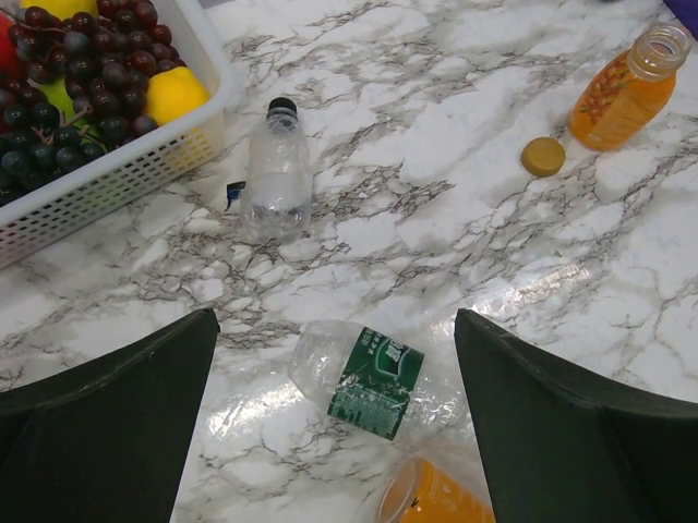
If this photo were rotated 90 degrees clockwise, would the orange juice bottle at (626, 95) be above or below the black cap at (279, 102)?
Below
Drawing a vertical line through the black cap at (279, 102), how many of the orange juice bottle at (626, 95) and the black cap at (279, 102) lie strictly to its right in the picture: one or none?
One
